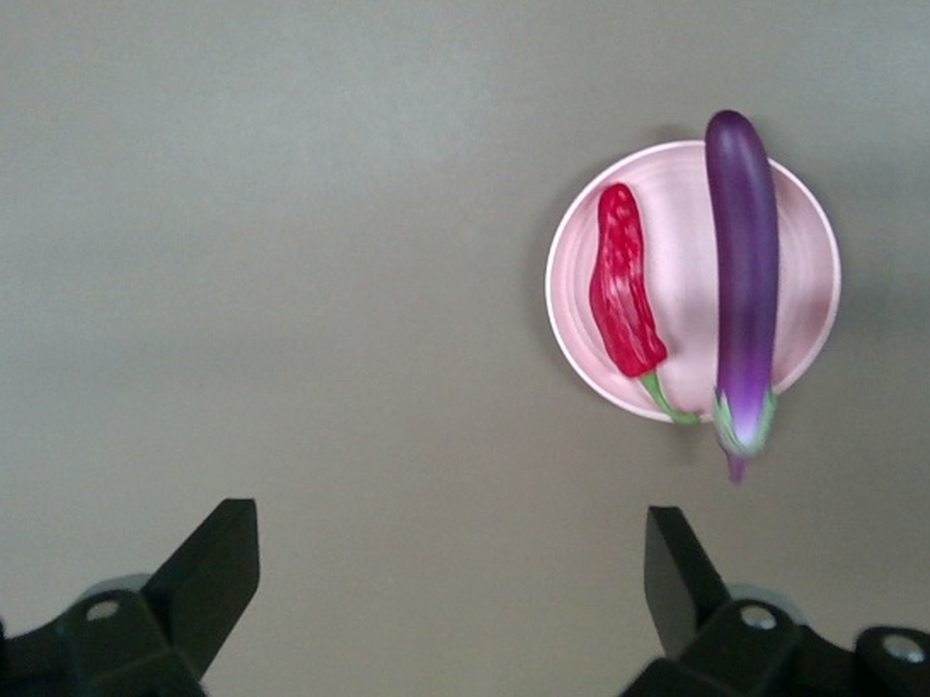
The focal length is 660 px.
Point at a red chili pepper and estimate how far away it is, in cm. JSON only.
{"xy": [619, 297], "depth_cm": 45.3}
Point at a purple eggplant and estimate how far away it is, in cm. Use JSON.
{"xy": [740, 176], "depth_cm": 39.4}
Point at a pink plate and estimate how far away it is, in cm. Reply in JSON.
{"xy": [665, 176], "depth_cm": 46.1}
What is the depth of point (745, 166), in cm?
39.2
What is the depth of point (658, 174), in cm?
46.1
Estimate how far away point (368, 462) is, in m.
0.55
